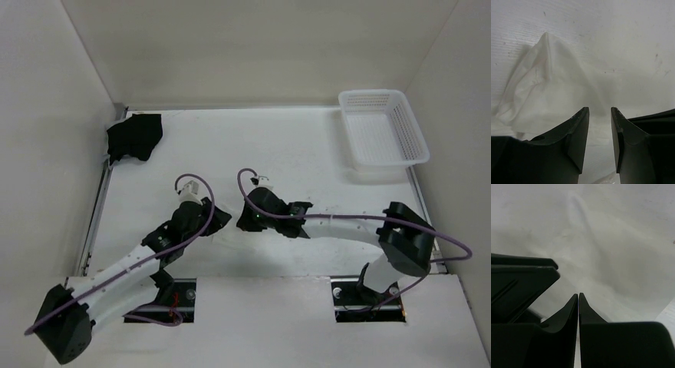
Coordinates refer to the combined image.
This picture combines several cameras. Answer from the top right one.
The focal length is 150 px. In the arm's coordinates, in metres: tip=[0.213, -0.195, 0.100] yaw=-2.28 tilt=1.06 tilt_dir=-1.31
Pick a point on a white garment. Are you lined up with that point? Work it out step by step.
White garment: pixel (549, 91)
Spot straight below the gripper: (556, 102)
Offset right in the picture ≈ -0.009 m
Offset up in the picture ≈ 0.016 m
Picture right, in the arm's axes = (cos(yaw), sin(yaw)) = (cos(-2.28), sin(-2.28)) = (-0.651, -0.759)
Picture up, in the arm's axes = (-sin(yaw), cos(yaw)) = (0.759, -0.651)
Move = offset right × picture right + offset up × picture up = -0.009 × (-0.651, -0.759) + 0.016 × (0.759, -0.651) = (0.018, -0.004) m
Goal = tip + move = (0.213, -0.195) + (0.018, -0.004) = (0.231, -0.199) m
Distance to move = √(0.018² + (-0.004)²) = 0.018 m
Lined up (within 0.02 m)? 0.018 < 0.02, so yes
